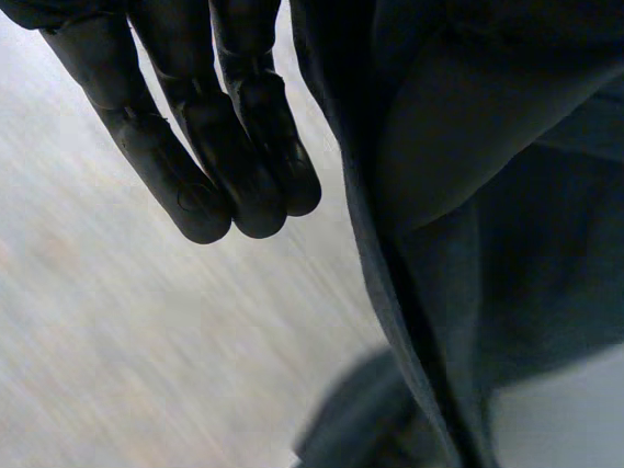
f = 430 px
**How far back from the lens is the point at x=0, y=91?**
19.3 inches

**Are the camera and the point at x=1, y=305 separated by more than 10 inches?**
Yes

**In this picture, how far from the camera is the point at x=88, y=212?**
19.8 inches

**Estimate how far from the lens the point at x=10, y=353 is.**
18.4 inches

**how far is it the point at x=1, y=305 to the point at x=137, y=223**
6.7 inches

**How far away from the viewer does the point at x=76, y=265 sit?**
19.4 inches

**The point at x=70, y=397 — depth?**
18.9 inches

**So how far away from us is the point at x=137, y=223 in this picture?**
20.3 inches

